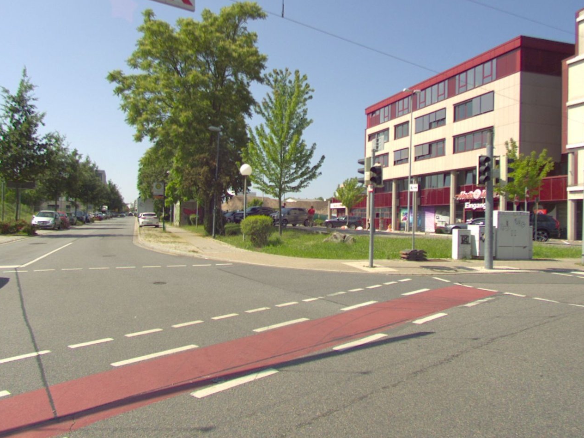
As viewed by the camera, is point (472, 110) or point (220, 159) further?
point (472, 110)

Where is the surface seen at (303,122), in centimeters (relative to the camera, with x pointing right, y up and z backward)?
(53, 470, -2301)

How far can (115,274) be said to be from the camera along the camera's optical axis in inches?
465

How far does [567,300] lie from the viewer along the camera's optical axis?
8999mm

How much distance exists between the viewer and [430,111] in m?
57.0

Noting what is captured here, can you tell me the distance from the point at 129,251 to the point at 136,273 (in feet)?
22.3

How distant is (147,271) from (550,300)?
9.28 m

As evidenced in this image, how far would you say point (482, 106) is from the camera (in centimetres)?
4896

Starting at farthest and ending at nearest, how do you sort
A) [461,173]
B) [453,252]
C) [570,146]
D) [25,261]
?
[461,173] → [570,146] → [453,252] → [25,261]

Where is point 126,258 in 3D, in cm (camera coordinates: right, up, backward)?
(-574, -135, -1567)

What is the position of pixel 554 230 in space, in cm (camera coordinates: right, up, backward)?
(1593, -64, -2916)

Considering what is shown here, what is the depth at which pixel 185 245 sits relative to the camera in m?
20.8

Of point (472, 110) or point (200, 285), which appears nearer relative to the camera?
point (200, 285)

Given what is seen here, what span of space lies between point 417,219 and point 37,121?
4599cm

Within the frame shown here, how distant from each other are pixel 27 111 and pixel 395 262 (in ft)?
86.2

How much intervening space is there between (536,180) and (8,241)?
2981cm

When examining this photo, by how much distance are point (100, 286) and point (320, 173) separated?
50.5 feet

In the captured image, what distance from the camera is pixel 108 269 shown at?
493 inches

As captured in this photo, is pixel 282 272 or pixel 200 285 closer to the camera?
pixel 200 285

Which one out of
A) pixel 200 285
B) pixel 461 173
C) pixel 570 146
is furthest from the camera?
pixel 461 173

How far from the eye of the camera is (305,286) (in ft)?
33.5

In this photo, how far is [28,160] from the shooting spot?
2925 centimetres

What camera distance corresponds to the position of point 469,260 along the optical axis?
15.6 meters
